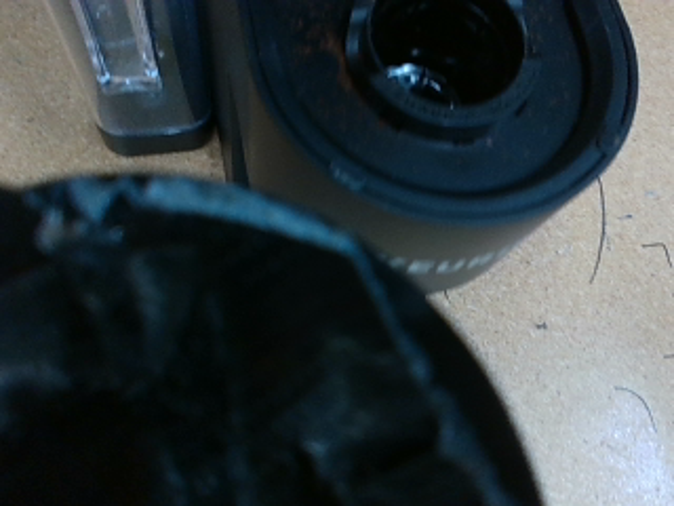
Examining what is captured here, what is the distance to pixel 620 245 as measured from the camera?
488 millimetres

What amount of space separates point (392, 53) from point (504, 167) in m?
0.069

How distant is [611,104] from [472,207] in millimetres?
57

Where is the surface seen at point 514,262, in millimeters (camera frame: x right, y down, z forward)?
(122, 7, 470)

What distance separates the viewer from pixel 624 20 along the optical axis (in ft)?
0.670

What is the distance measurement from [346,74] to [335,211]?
4.1 centimetres

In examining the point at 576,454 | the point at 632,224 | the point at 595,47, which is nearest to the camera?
the point at 595,47

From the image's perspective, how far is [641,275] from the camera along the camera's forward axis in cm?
48.2

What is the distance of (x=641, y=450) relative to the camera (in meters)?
0.439

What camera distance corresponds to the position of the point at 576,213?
1.611 ft

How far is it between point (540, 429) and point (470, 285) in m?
0.106

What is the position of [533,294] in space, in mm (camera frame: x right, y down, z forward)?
(134, 30, 465)

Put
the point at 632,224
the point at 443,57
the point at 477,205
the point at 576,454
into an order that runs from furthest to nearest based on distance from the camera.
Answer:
the point at 632,224 > the point at 576,454 > the point at 443,57 > the point at 477,205

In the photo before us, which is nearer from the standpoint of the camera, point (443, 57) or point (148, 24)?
point (443, 57)

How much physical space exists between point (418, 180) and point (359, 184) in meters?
0.018

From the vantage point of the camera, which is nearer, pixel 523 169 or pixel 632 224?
pixel 523 169

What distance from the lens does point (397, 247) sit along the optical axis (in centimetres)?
19.4

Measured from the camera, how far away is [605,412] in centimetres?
44.4

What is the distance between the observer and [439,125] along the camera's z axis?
18.3 centimetres

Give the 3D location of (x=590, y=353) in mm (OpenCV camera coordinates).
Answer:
(171, 71, 456)

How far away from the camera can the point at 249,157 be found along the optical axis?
0.723 feet

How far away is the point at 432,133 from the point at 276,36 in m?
0.052

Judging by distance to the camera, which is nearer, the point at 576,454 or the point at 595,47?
the point at 595,47
